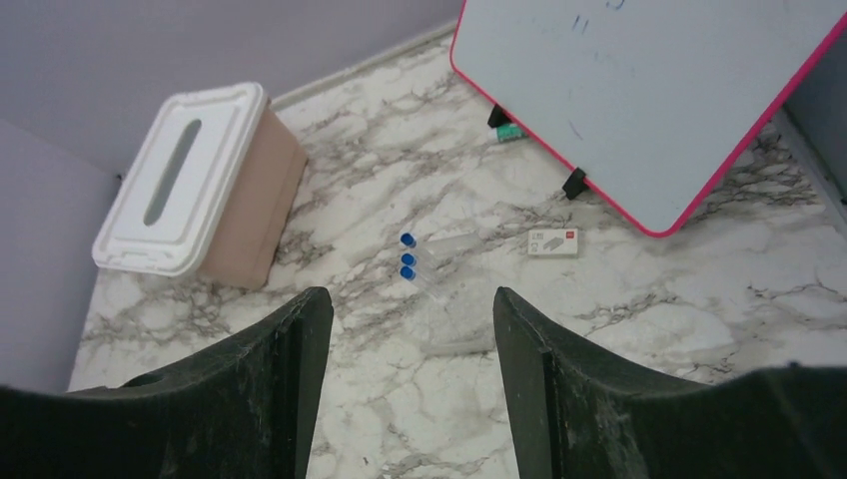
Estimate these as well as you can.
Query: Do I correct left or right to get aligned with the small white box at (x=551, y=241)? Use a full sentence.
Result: Relative to the end effector, the small white box at (x=551, y=241) falls on the right.
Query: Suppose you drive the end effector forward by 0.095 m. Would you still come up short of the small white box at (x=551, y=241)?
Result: Yes
